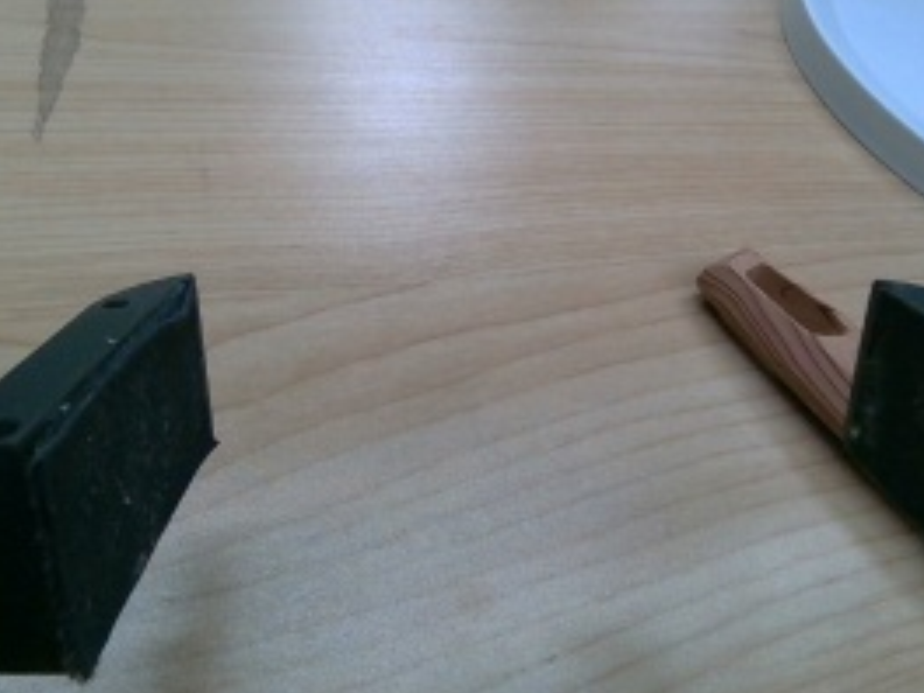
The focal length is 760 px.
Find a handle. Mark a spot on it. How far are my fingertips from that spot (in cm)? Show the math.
Where the fingertips would meet: at (516, 355), depth ~ 11.4 cm
Handle: at (792, 330), depth ~ 15.4 cm
Forward = object depth - fingertip depth = 15.4 - 11.4 = 4.0 cm
Right of the fingertips ~ 6.0 cm
Down from the fingertips ~ -0.2 cm
Distance = sqrt(forward**2 + right**2 + down**2) = sqrt(4.0**2 + 6.0**2 + (-0.2)**2) = 7.2 cm
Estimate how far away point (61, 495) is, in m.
0.063
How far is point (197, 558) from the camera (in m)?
0.119
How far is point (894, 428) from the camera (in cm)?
9.6
